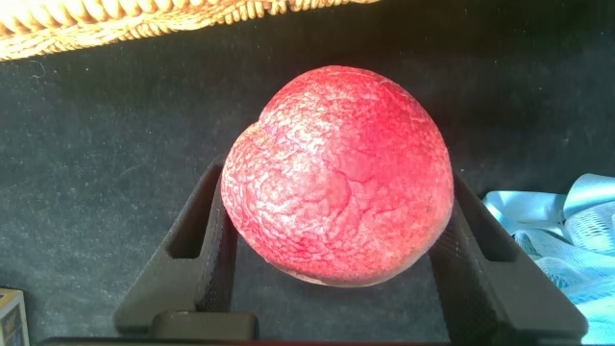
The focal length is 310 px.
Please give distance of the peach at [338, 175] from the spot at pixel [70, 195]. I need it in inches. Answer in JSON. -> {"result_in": 5.0}
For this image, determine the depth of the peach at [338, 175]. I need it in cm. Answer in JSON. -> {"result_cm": 7.3}
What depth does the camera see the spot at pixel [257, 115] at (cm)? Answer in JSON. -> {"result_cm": 12.2}
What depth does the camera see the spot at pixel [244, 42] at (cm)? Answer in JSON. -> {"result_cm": 11.1}
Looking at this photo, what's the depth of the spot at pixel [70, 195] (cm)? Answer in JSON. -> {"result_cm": 13.6}
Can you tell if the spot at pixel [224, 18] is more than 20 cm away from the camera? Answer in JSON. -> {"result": false}
